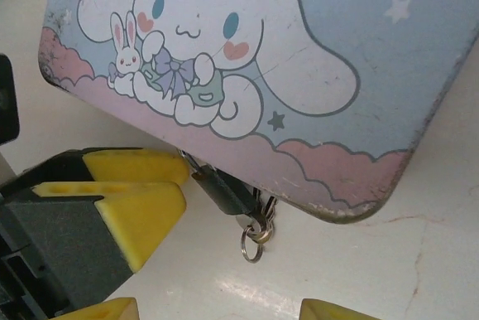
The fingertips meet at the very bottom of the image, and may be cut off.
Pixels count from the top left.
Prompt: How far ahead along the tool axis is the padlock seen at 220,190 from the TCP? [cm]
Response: 8.1 cm along the approach axis.

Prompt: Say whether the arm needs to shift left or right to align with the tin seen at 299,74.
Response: Hmm, right.

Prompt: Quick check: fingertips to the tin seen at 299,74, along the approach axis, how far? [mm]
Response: Roughly 33 mm ahead of the tips.

